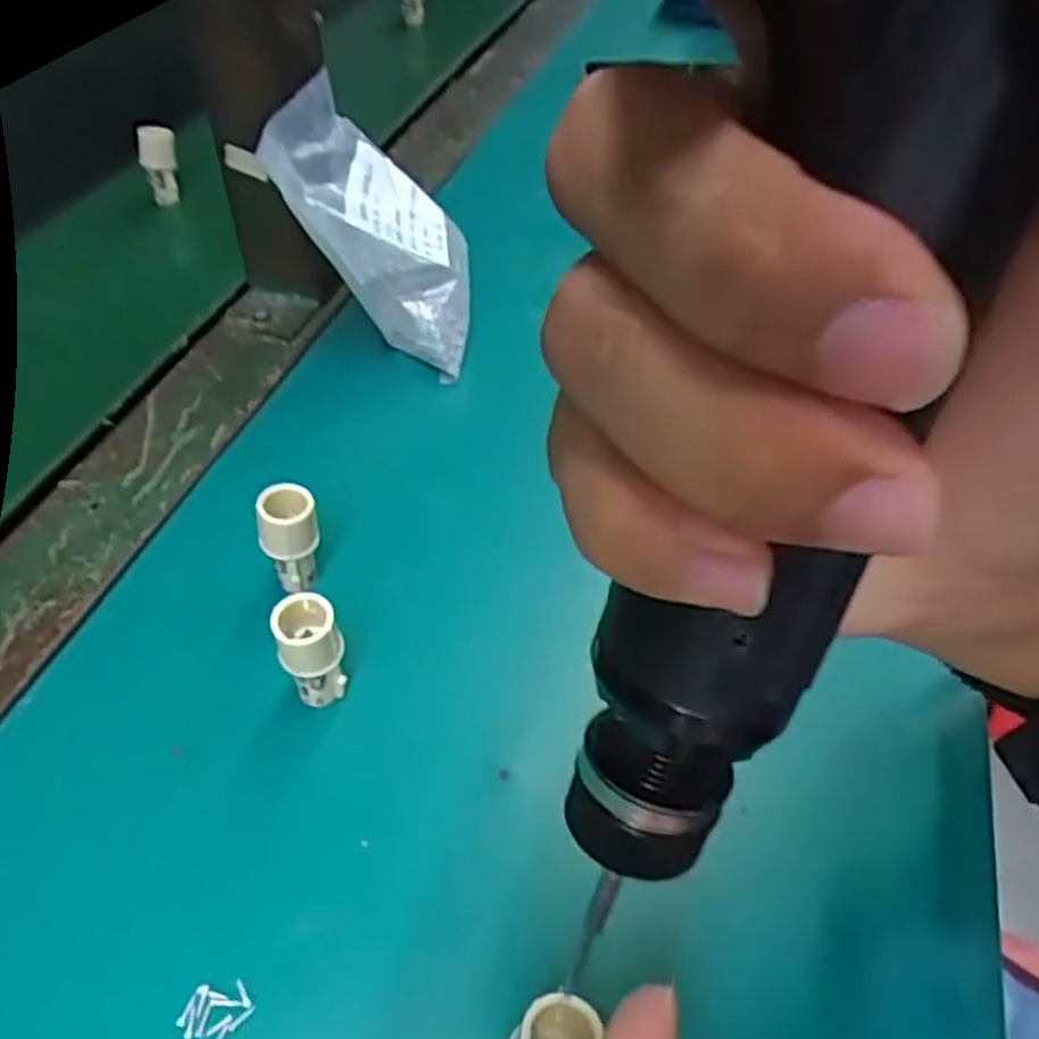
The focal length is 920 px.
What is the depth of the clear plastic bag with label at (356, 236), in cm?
42.8
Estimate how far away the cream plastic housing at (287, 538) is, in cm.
32.3
